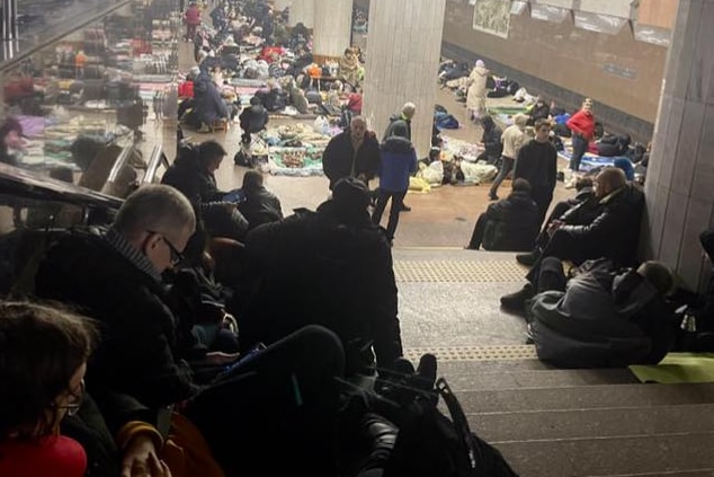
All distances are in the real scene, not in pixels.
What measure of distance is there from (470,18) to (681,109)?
2520 centimetres

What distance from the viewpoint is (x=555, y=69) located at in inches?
911

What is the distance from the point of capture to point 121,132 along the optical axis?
22.7ft

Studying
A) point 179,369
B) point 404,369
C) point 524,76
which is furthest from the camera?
point 524,76

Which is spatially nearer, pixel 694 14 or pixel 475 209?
pixel 694 14

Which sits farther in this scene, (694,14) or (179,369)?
(694,14)

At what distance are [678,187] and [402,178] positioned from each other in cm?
372

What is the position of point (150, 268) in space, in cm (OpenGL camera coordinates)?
(-63, -9, -264)

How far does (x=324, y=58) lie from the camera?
76.6ft

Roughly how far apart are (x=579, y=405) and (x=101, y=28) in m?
4.17

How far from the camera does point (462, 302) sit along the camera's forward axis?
664 centimetres

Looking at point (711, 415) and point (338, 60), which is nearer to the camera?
point (711, 415)

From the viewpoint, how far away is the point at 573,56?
21969 millimetres

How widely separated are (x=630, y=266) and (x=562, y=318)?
2.02 m

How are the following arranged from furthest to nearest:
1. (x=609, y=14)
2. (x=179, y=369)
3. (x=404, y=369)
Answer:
(x=609, y=14) → (x=404, y=369) → (x=179, y=369)

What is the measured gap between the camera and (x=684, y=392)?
4664mm

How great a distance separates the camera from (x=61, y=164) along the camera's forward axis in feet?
14.6

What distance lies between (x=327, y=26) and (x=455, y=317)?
59.7ft

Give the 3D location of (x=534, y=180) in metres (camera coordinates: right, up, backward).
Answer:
(1.86, 0.60, -9.12)

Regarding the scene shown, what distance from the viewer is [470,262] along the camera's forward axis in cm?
772

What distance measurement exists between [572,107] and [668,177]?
1604 centimetres

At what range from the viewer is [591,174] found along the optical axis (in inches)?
483

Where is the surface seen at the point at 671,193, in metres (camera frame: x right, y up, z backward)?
(2.35, 0.34, -6.50)
